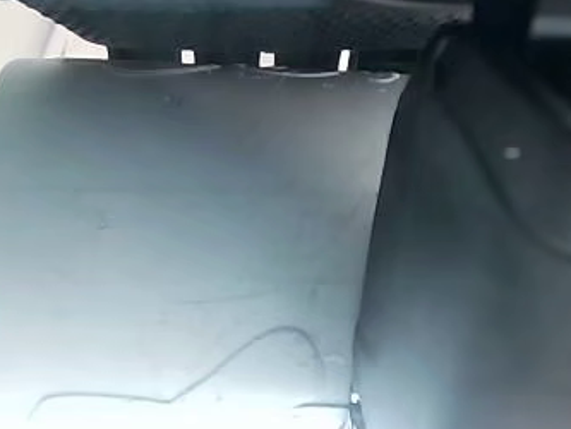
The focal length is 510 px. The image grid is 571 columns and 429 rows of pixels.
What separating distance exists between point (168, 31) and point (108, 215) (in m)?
0.028

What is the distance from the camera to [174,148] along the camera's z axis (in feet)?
0.241

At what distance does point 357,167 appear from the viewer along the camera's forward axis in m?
0.074

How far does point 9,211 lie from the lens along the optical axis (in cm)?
7.1

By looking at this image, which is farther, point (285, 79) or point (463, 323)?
point (285, 79)

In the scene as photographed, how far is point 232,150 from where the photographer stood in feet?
0.242

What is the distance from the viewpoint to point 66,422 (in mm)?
78

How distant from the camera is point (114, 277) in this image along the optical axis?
72 millimetres

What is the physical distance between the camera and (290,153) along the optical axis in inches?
2.93

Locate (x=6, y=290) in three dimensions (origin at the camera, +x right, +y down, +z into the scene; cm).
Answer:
(-4.0, 1.1, 7.2)

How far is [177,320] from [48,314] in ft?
0.060

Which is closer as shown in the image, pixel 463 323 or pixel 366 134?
pixel 463 323

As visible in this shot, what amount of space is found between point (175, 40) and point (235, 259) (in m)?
0.034

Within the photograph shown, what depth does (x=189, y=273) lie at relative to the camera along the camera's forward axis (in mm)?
73

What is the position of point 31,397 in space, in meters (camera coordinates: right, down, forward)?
(-0.037, 0.027, 0.076)

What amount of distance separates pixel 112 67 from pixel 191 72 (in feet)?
0.040

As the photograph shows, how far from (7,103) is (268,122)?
3.9cm

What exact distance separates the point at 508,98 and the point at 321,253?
0.114 feet

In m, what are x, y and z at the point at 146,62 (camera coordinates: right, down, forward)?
(-0.022, -0.024, 0.079)

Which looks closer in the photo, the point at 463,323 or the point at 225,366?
the point at 463,323

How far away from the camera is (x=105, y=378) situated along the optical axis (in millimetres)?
75
